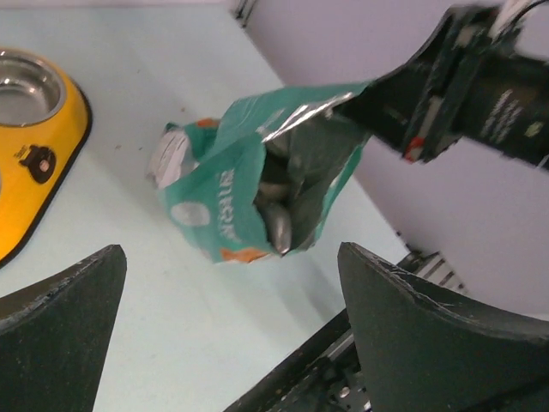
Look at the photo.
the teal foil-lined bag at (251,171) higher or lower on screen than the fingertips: higher
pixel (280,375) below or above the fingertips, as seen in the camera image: below
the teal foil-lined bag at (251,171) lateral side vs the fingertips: right
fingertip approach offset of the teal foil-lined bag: 0.103 metres
